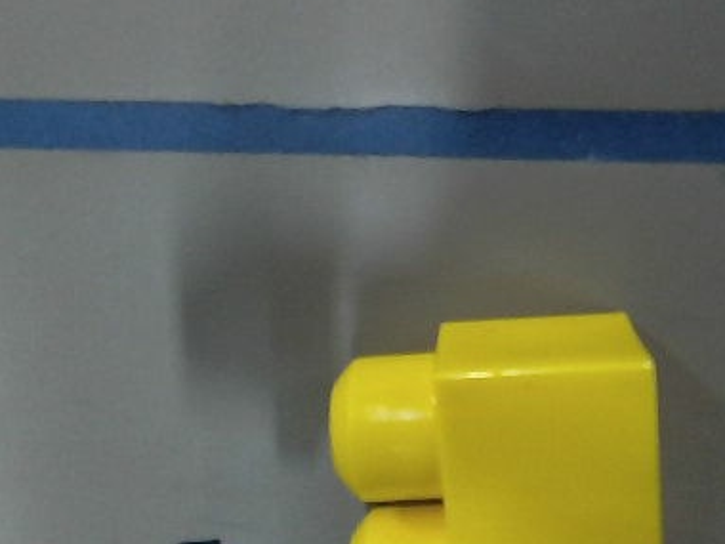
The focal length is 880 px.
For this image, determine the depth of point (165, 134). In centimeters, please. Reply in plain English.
Point (165, 134) has a depth from the camera of 17.4 centimeters.
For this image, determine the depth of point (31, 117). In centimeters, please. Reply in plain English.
Point (31, 117) has a depth from the camera of 17.6 centimeters.
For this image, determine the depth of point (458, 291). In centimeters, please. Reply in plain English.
Point (458, 291) has a depth from the camera of 17.2 centimeters.
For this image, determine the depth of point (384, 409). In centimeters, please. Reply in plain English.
Point (384, 409) has a depth from the camera of 16.2 centimeters.
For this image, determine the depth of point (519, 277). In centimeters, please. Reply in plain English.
Point (519, 277) has a depth from the camera of 17.0 centimeters.
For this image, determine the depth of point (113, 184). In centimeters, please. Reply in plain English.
Point (113, 184) has a depth from the camera of 17.7 centimeters.
